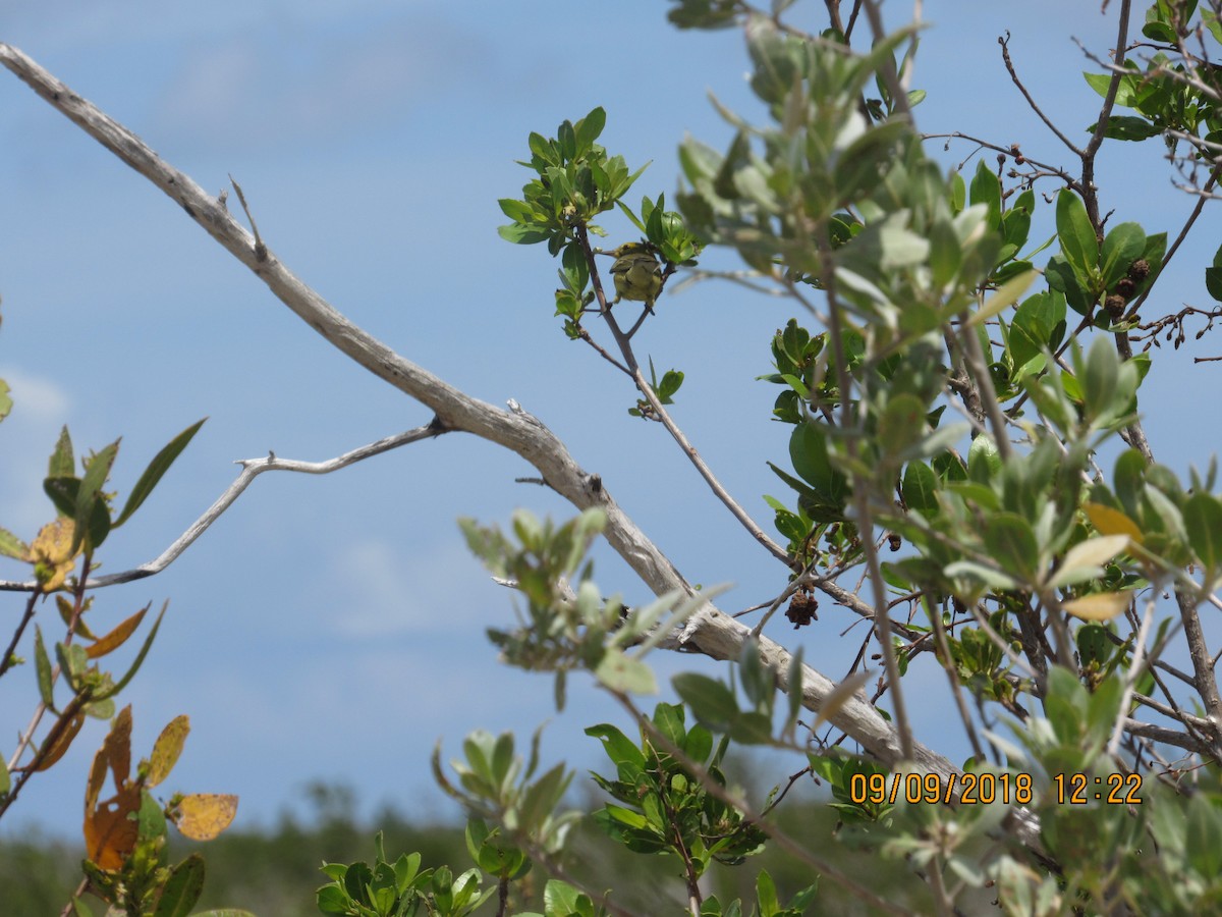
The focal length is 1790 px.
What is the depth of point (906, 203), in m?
0.72
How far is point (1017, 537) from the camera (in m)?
0.72
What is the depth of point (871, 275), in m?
0.71
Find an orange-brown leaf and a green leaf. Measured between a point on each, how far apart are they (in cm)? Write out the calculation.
Orange-brown leaf: pixel (112, 829), depth ≈ 83.8 cm
Green leaf: pixel (91, 500), depth ≈ 82.6 cm
Difference across the image ≈ 15.4 cm
Depth difference = 83.8 − 82.6 = 1.2 cm
Total distance = √(difference across the image² + depth difference²) = √(15.4² + 1.2²) = 15.4 cm
